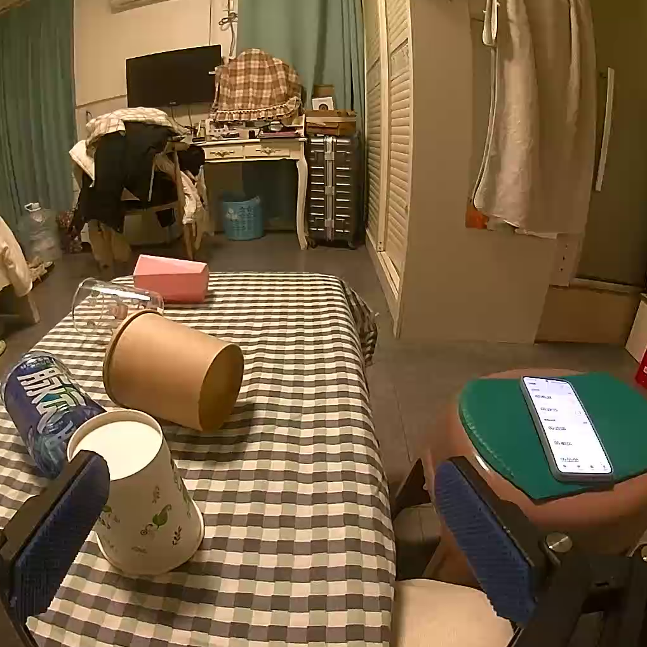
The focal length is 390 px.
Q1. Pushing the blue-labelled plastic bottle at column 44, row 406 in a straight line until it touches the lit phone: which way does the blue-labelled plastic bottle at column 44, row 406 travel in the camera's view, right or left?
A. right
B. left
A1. A

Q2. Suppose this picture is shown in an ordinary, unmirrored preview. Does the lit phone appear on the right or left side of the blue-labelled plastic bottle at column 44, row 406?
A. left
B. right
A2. B

